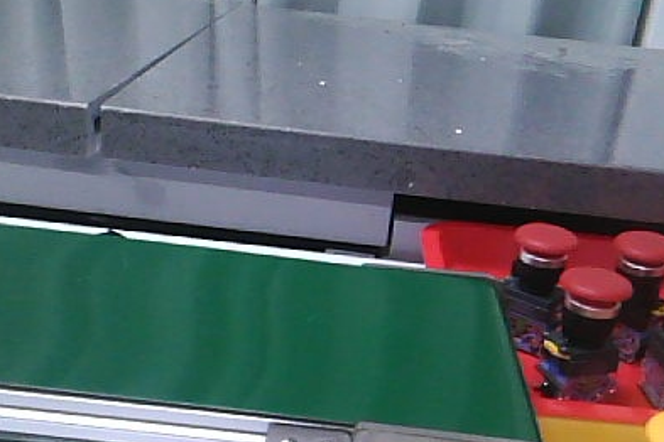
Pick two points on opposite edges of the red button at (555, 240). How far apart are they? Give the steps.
Real size ≈ 3.6 cm
Edges: (517, 240), (576, 240)
Apparent size = 576 - 517 = 59 px
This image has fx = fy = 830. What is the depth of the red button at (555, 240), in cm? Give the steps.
Depth = focal length · real size / apparent size = 830 · 3.6 / 59 = 50.6 cm
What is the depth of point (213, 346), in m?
0.367
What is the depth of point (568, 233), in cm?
50.9
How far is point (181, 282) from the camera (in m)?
0.420
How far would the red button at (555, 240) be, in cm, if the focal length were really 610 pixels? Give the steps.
Depth = focal length · real size / apparent size = 610 · 3.6 / 59 = 37.2 cm
